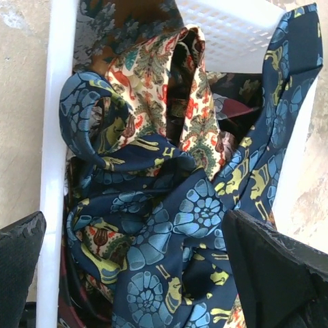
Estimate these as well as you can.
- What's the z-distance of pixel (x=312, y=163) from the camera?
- 541 mm
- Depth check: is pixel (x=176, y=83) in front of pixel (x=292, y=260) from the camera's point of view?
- Nope
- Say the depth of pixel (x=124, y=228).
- 240 mm
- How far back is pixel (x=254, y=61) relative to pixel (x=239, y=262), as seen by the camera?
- 159 mm
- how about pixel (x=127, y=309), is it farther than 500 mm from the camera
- Nope
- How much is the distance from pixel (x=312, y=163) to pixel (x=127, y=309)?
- 463 mm
